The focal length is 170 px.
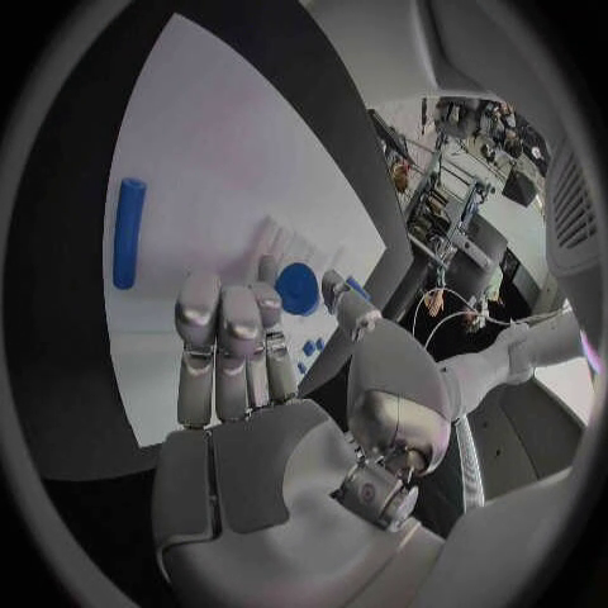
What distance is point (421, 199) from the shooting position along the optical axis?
999 millimetres

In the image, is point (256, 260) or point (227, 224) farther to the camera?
point (256, 260)

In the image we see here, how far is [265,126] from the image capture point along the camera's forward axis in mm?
86

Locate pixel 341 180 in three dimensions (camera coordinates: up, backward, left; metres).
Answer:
(0.098, -0.150, -0.042)

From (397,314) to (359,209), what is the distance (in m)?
1.333

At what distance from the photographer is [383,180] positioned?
18.9 centimetres

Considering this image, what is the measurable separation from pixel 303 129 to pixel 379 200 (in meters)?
0.156

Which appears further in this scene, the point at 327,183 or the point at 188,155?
the point at 327,183

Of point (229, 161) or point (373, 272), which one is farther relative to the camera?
point (373, 272)

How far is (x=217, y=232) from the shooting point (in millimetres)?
108

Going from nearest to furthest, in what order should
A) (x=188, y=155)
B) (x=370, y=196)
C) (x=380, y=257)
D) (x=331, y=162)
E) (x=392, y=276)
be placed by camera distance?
1. (x=188, y=155)
2. (x=331, y=162)
3. (x=370, y=196)
4. (x=380, y=257)
5. (x=392, y=276)

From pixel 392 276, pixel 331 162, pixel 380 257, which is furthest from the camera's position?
pixel 392 276

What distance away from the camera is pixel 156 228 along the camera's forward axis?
7.9cm

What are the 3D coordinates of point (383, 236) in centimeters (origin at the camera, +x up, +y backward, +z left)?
(9.6, -27.5, -15.1)

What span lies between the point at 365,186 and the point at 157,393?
0.308 m

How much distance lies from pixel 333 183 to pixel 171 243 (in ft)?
0.469

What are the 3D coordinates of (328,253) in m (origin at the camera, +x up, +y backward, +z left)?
(0.048, -0.201, -0.036)

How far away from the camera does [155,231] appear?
0.258 ft

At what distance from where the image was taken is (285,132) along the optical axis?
3.75 inches

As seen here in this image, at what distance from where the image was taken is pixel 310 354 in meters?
0.301

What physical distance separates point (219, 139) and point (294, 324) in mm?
199

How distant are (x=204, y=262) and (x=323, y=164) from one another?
118mm

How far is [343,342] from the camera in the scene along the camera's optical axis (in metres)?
0.526
